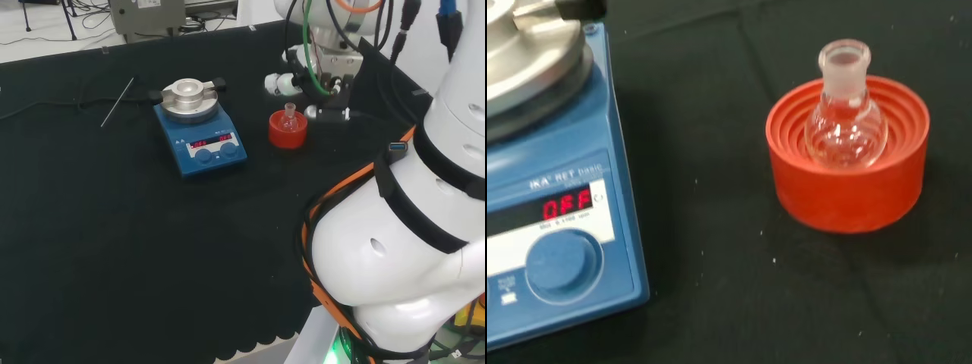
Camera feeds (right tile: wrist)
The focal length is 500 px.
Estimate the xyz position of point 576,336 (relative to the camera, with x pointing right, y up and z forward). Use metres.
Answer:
(-0.084, -0.085, 0.279)

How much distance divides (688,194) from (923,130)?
0.156 m

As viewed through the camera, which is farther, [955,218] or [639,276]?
[955,218]

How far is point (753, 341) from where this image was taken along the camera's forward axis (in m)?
0.258

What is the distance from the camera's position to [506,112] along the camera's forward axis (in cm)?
31.2

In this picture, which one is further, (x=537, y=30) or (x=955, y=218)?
(x=537, y=30)

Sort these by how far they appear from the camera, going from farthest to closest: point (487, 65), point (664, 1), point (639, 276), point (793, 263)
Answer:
point (664, 1) → point (487, 65) → point (793, 263) → point (639, 276)

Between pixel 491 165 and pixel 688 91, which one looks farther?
pixel 688 91

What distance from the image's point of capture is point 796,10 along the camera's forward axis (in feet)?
1.651

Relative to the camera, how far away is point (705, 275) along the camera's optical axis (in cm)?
29.3

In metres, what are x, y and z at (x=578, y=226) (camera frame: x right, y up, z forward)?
(-0.083, -0.025, 0.279)

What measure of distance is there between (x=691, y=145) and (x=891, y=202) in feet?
0.526

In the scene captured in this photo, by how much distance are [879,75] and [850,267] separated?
19.0 cm

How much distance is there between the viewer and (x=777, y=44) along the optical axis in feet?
1.517

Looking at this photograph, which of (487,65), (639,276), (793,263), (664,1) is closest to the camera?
(639,276)

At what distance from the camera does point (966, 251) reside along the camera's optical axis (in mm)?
274

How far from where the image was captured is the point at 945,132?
343 millimetres

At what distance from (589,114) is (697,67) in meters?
0.159

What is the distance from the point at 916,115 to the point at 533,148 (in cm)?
23.1

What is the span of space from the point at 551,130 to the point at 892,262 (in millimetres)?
221

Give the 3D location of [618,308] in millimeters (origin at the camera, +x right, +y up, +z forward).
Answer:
(-59, -67, 265)

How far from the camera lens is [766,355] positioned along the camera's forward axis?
0.251 m

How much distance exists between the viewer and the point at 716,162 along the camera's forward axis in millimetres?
363
